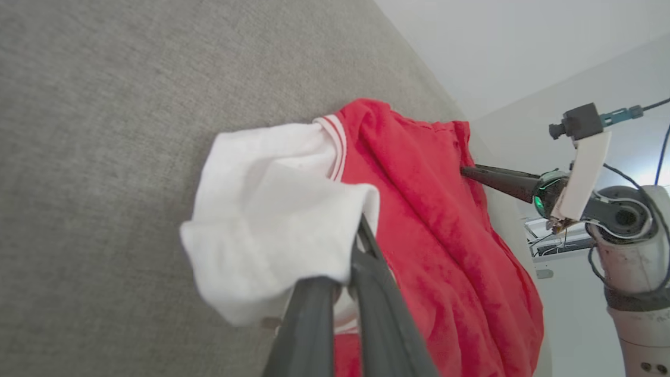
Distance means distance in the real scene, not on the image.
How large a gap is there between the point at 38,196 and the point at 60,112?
3.1cm

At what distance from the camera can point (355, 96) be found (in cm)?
23.2

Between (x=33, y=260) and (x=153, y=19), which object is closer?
(x=33, y=260)

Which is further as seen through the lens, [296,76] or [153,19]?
[296,76]

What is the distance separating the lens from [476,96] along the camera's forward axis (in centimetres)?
64.9

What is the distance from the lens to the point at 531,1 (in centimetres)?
45.5

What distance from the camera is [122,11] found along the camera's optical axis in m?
0.12

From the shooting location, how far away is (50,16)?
10.6 centimetres

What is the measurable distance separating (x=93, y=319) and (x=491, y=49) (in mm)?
662

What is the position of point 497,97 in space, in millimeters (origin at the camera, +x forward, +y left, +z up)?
(653, -377, 209)

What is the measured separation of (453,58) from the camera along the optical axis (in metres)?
0.56

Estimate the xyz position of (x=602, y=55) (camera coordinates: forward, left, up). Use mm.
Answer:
(546, -547, 272)

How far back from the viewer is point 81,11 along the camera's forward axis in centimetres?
11.3

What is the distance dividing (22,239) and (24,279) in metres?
0.01

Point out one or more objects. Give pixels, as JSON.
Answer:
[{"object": "white sleeve", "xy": [268, 215]}]

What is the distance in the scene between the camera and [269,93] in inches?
6.54

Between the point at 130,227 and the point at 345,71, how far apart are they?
0.600 ft

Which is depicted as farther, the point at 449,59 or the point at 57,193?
the point at 449,59
